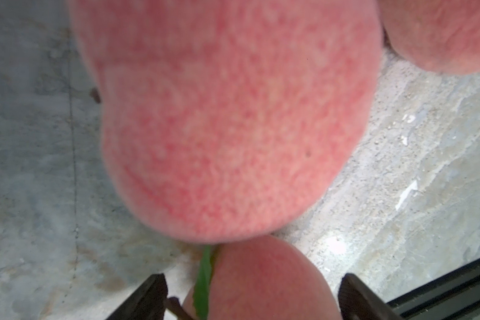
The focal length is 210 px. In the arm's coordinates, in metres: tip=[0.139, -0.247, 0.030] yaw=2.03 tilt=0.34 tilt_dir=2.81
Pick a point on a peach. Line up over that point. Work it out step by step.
Peach: at (462, 26)
Spot straight below the gripper: (240, 248)
Error right in the picture ≈ 0.070 m
Error up in the picture ≈ 0.097 m
Picture right, in the arm's axes = (cos(yaw), sin(yaw)) = (cos(2.03), sin(2.03)) = (-0.443, 0.896)
Picture up, in the arm's axes = (-sin(yaw), cos(yaw)) = (-0.896, -0.443)
Move = error right × picture right + error up × picture up = 0.070 × (-0.443, 0.896) + 0.097 × (-0.896, -0.443) = (-0.118, 0.020) m
Goal = tip + move = (0.139, -0.247) + (-0.118, 0.020) = (0.021, -0.227) m
Distance to move = √((-0.118)² + 0.020²) = 0.120 m
Lined up before the move (within 0.02 m)? 0.120 ≥ 0.02, so no
